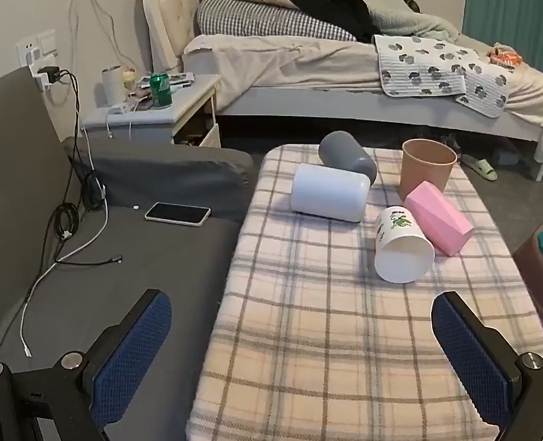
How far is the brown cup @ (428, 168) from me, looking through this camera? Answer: 42.1 cm.
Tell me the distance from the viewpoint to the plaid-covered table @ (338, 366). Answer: 28.9 cm.
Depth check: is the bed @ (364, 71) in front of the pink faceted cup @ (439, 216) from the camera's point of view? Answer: Nope.
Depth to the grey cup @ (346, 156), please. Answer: 48.5 cm.
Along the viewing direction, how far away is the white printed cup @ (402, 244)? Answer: 33.4 cm.
